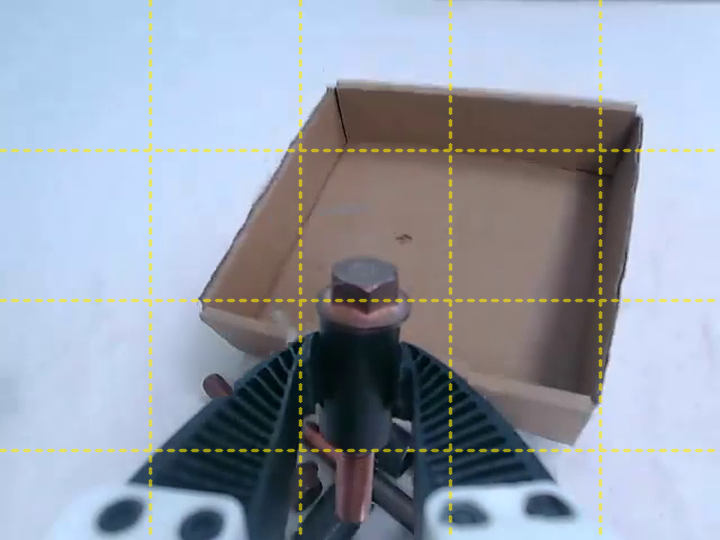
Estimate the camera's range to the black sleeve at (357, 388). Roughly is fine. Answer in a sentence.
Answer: I'd estimate 117 millimetres.
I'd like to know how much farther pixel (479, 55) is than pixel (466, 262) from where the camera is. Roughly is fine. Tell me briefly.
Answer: About 87 millimetres.
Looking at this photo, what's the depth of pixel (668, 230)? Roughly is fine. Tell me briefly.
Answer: About 237 millimetres.
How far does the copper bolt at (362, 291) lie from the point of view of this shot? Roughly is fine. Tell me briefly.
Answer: 106 millimetres or so.
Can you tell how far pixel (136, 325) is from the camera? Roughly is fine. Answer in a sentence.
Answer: Pixel (136, 325) sits about 262 millimetres away.
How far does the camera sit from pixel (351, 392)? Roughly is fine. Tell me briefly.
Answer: 118 millimetres, roughly.
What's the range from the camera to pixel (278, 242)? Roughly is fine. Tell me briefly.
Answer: Looks like 248 millimetres.
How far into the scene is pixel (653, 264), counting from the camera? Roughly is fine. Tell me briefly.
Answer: Roughly 229 millimetres.
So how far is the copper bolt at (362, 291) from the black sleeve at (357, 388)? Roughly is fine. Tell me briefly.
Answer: Approximately 25 millimetres.
